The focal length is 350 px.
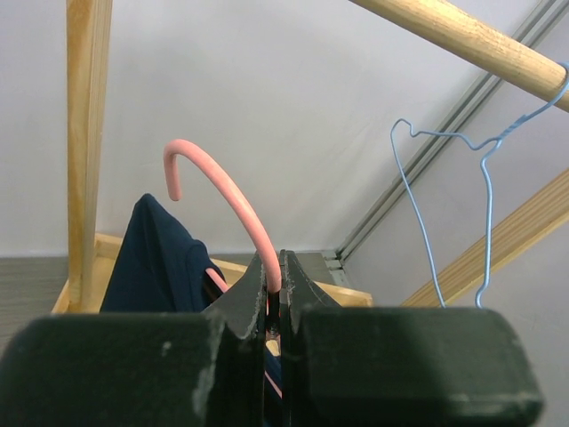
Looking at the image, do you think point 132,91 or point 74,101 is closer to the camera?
point 74,101

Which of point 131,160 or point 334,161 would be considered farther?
point 334,161

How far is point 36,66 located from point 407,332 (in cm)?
48.2

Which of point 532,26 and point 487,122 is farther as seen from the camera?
point 487,122

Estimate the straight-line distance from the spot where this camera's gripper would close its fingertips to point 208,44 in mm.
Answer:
365

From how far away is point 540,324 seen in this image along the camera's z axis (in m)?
0.532

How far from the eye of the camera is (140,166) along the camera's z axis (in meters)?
0.524

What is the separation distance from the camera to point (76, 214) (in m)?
0.373

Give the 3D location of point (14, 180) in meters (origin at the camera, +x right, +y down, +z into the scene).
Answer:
(-0.370, -0.048, 0.472)

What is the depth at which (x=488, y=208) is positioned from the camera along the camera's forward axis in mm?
597

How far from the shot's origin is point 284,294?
98 millimetres

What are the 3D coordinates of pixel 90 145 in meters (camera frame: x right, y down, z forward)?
(-0.180, -0.065, 0.320)

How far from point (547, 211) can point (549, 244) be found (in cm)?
15.1

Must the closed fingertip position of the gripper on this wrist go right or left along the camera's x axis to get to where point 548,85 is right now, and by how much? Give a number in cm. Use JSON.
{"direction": "right", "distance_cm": 22.8}

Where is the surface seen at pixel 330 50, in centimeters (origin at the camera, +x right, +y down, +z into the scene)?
(6.2, -22.8, 47.9)

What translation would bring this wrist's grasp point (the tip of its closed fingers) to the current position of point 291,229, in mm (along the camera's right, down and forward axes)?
(16, 15, 634)

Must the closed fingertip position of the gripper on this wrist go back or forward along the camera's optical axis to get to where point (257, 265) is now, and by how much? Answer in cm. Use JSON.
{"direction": "back", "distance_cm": 2.1}

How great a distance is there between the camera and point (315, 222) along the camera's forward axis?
0.792 m

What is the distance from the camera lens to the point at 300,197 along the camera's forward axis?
0.705 metres

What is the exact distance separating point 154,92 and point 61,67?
10.2 centimetres

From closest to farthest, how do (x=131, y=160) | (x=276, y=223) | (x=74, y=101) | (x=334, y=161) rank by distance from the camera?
(x=74, y=101) < (x=131, y=160) < (x=334, y=161) < (x=276, y=223)

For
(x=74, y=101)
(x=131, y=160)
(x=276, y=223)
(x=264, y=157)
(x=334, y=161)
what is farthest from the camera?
(x=276, y=223)

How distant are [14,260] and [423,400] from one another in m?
0.701

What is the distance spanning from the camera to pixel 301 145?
1.961 feet

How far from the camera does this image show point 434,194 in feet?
2.308

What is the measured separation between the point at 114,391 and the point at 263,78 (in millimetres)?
495

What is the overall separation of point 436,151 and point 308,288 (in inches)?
26.50
